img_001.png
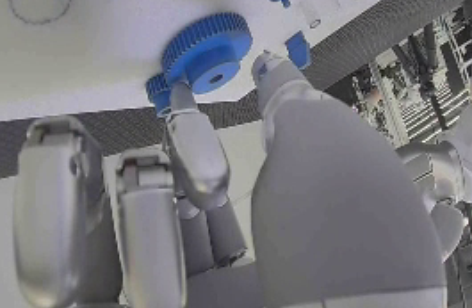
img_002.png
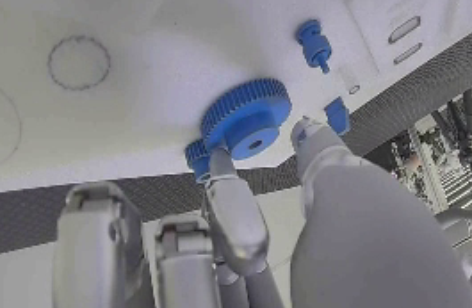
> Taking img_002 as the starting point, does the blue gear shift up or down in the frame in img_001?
Up.
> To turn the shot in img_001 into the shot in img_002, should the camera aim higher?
Yes.
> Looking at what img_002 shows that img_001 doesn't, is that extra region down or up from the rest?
Up.
